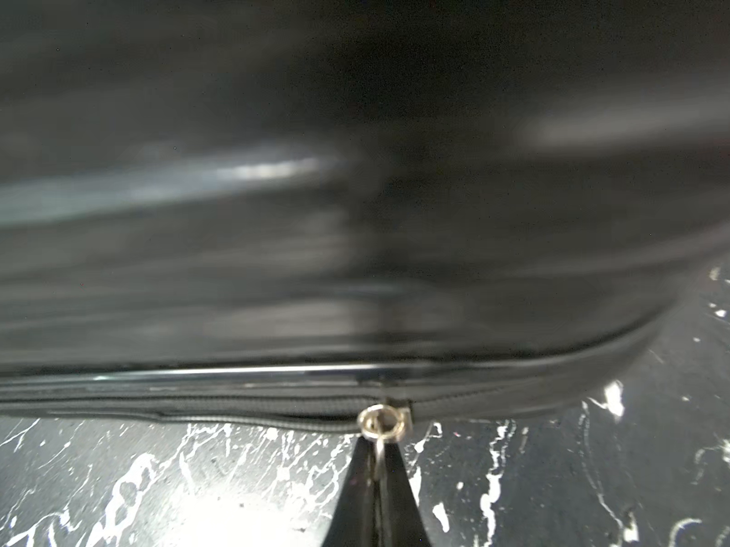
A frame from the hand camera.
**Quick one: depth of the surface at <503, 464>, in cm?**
About 16.0 centimeters

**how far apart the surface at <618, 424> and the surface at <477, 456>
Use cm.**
About 7.7 centimeters

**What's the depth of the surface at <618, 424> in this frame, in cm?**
About 15.5 centimeters

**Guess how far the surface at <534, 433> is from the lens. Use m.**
About 0.162 meters

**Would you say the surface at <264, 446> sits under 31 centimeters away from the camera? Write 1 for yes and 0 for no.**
1

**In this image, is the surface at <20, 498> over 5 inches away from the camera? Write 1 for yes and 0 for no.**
1

